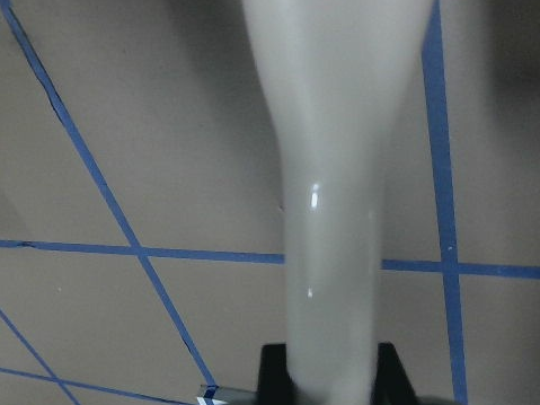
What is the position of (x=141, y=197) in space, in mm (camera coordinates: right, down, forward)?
(-92, -3, 377)

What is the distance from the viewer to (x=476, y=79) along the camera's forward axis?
0.238 m

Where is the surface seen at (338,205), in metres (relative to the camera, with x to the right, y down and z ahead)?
(0.015, 0.001, 0.113)

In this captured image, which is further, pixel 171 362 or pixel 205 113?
pixel 171 362

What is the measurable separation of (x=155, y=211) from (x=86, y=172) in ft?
0.184

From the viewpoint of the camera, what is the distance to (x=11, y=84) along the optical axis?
1.133 feet

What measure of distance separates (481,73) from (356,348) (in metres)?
0.163

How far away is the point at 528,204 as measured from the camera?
0.272m

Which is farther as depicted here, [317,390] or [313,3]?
[317,390]

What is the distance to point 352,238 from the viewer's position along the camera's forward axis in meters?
0.116

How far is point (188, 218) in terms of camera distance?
0.373 meters

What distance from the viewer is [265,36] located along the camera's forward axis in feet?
0.343

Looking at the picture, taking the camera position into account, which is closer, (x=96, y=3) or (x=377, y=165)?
(x=377, y=165)

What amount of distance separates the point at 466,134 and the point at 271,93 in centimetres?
17.6

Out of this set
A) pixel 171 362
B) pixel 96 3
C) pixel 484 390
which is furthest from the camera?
pixel 171 362

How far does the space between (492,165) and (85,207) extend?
294 millimetres

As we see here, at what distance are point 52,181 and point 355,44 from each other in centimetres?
35.0

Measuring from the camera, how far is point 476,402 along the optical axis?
0.401 metres

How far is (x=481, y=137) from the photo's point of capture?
0.256 m

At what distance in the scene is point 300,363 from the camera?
0.432 feet

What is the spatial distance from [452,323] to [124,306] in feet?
0.947

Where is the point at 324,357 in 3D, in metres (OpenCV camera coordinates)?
(0.013, 0.038, 0.128)

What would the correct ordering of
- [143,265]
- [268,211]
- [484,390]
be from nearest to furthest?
1. [268,211]
2. [484,390]
3. [143,265]
